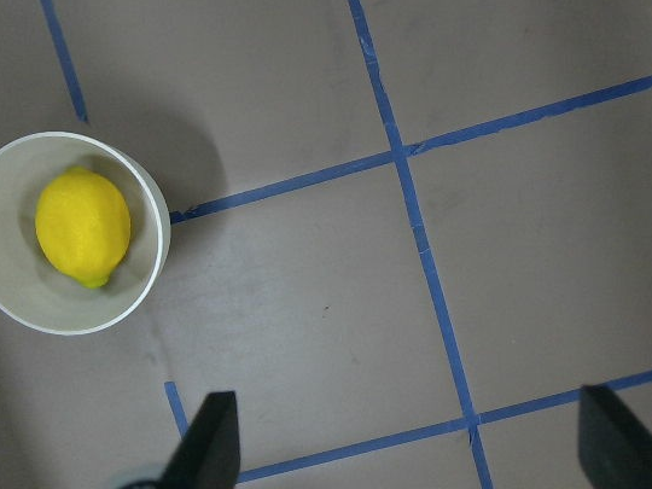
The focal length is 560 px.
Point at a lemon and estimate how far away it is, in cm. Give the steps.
Position in the image: (83, 216)
Edges: (39, 198), (126, 250)
Apparent span = √((126 − 39)² + (250 − 198)²) = 101 px
Physical span ≈ 7.4 cm
Distance = focal length × physical span ÷ apparent span = 560 × 7.4 ÷ 101 = 41.0 cm
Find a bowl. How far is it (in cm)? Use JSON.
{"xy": [42, 298], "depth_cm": 44.0}
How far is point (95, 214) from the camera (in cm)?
42.7
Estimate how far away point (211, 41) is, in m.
0.457
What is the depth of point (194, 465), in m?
0.112
